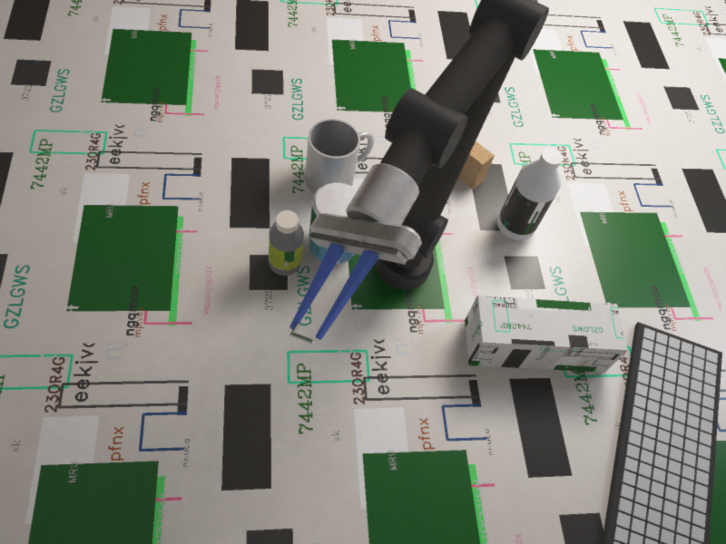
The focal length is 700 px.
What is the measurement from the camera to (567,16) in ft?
4.729

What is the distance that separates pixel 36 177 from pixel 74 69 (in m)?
0.237

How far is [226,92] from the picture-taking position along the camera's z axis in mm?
1214

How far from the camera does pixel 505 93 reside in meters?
1.298

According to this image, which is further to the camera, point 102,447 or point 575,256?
point 575,256

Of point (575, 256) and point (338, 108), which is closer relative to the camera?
point (575, 256)

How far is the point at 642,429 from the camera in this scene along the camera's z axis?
0.958 metres

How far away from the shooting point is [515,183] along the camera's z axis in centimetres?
105.4

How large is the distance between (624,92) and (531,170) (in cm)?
45.2

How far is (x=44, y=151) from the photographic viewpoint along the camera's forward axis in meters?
1.101

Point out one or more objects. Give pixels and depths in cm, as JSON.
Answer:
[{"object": "mug", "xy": [334, 144], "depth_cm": 112.4}, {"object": "keyboard", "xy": [665, 442], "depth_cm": 95.3}, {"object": "bottle", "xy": [286, 244], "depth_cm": 97.0}]

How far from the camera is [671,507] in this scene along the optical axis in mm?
905

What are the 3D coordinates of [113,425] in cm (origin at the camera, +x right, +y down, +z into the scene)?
(-31.5, 19.5, 88.9)

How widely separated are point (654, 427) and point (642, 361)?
0.326 feet

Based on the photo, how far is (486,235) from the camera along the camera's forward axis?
1.121 m

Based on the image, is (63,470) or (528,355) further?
(528,355)

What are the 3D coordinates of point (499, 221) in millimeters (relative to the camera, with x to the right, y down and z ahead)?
(219, -81, 1126)

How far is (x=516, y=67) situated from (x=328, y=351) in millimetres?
705
